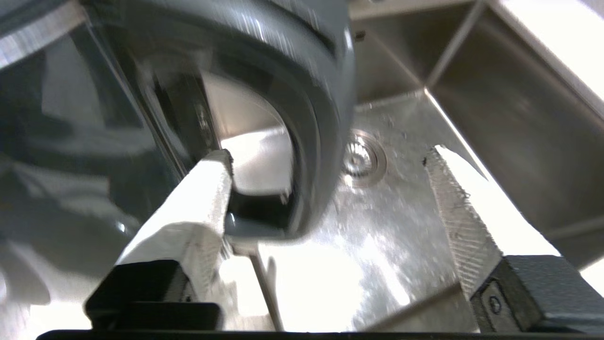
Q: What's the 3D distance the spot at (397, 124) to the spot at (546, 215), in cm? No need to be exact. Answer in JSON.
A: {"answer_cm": 30}
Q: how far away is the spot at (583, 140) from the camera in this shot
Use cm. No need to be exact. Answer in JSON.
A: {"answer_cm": 44}
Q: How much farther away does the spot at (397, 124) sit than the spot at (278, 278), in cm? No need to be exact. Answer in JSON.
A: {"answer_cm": 17}
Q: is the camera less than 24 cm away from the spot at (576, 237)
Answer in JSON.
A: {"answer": false}
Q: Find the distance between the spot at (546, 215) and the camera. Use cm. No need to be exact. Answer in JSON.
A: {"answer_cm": 52}
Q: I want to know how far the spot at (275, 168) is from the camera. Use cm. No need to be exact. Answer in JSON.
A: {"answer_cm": 54}
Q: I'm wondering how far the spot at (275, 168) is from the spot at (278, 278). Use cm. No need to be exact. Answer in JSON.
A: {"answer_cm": 18}
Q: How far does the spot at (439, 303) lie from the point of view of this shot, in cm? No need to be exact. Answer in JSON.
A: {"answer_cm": 48}
